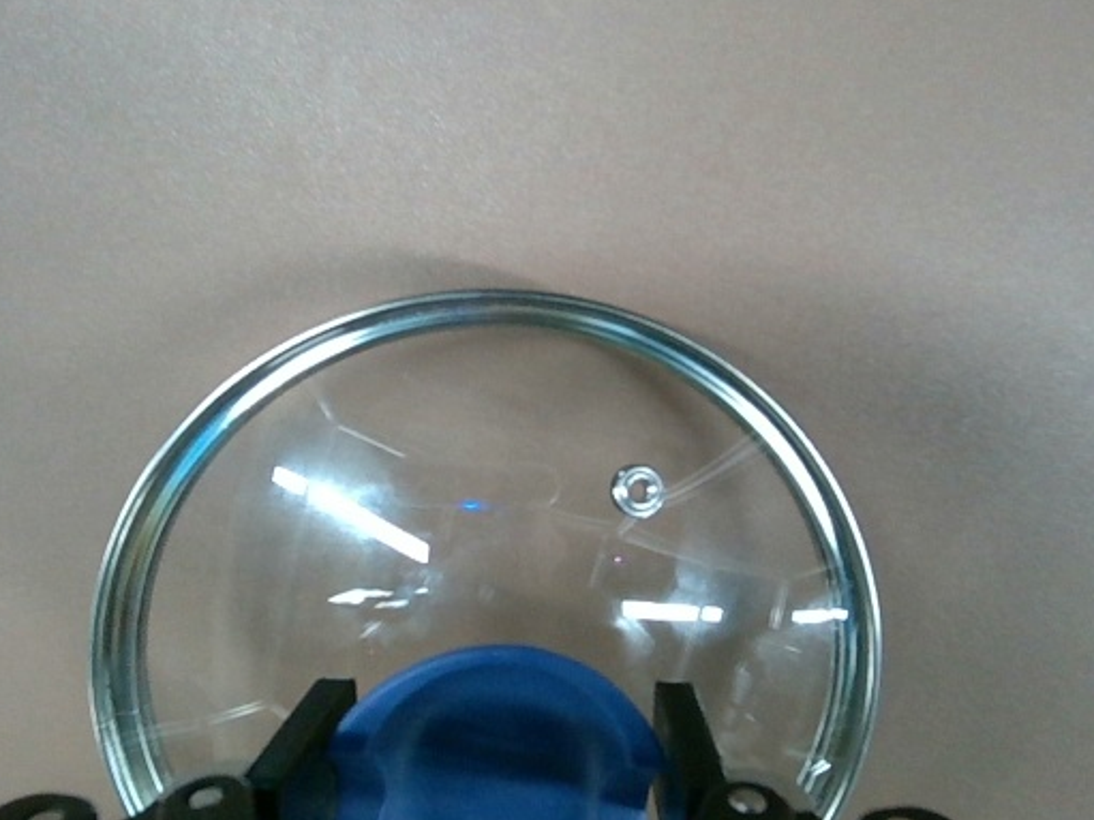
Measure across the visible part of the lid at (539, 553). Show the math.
Real size: about 16.9 cm
Edges: (109, 547), (865, 559)
Size in the image = sqrt((865 - 109)^2 + (559 - 547)^2) = 756 px
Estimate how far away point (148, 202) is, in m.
0.200
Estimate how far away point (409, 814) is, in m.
0.140
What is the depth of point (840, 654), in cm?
19.5
